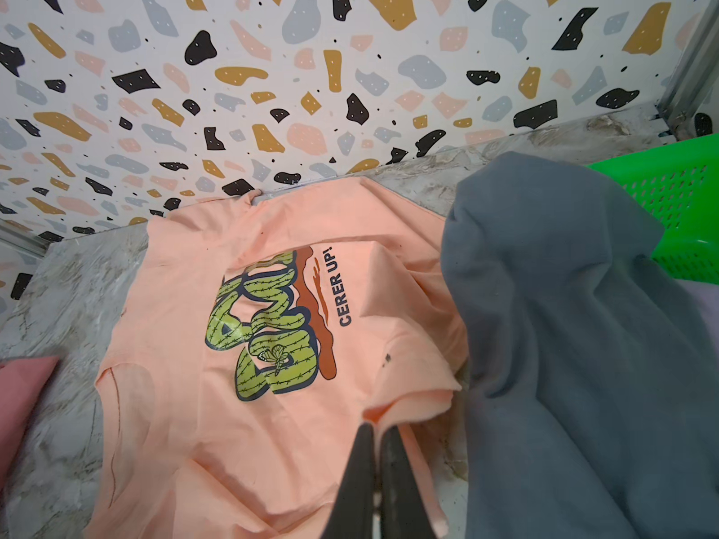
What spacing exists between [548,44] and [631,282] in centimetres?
28.5

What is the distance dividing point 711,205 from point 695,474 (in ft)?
0.77

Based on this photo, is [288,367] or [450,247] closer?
[450,247]

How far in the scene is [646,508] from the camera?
14.0 centimetres

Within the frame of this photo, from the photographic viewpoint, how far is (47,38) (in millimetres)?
373

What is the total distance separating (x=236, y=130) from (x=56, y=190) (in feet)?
1.30

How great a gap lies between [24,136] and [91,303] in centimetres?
25.9

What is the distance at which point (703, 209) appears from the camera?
9.91 inches

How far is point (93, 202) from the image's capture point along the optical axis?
0.61m

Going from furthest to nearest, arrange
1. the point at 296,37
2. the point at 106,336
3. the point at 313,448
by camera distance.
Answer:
the point at 106,336 > the point at 296,37 > the point at 313,448

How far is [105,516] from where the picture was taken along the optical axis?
0.37m

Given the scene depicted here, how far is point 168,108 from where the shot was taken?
1.441 ft

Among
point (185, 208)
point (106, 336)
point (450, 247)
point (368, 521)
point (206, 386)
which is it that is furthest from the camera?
point (185, 208)

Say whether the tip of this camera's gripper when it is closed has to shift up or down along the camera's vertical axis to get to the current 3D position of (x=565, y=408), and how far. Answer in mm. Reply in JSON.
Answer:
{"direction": "down", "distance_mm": 24}

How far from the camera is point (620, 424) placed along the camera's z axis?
156 millimetres

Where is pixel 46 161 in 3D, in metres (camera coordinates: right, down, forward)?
(-0.515, -0.168, 0.532)

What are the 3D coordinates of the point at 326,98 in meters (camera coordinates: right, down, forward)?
(-0.043, -0.217, 0.412)

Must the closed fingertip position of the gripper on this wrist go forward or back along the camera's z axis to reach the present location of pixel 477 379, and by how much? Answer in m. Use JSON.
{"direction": "forward", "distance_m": 0.098}

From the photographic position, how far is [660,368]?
0.16 metres

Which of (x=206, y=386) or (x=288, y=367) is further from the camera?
(x=206, y=386)

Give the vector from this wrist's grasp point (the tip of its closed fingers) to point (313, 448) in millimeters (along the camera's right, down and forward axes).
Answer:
(-51, 123, 222)

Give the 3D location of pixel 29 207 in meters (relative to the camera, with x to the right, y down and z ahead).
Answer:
(-0.640, -0.113, 0.631)

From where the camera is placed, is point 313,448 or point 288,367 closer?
point 313,448

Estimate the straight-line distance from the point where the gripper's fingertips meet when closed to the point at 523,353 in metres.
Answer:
0.14

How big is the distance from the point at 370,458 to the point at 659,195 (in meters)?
0.33

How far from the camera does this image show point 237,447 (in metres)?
0.34

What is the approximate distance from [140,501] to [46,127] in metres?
0.51
